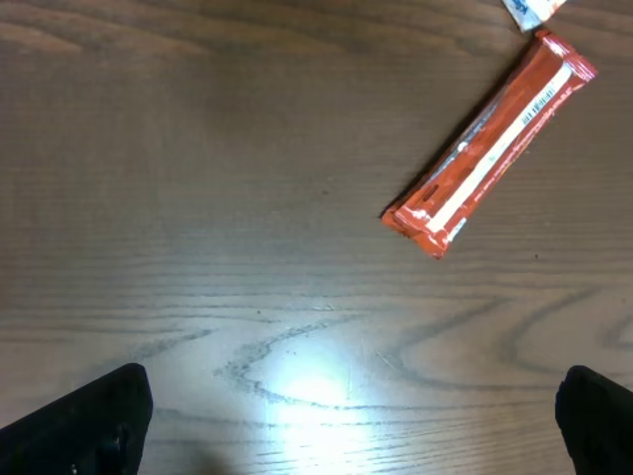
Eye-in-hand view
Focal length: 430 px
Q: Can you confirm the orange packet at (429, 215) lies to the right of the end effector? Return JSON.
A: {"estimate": true}
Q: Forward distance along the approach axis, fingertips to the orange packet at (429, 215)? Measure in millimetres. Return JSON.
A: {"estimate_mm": 202}
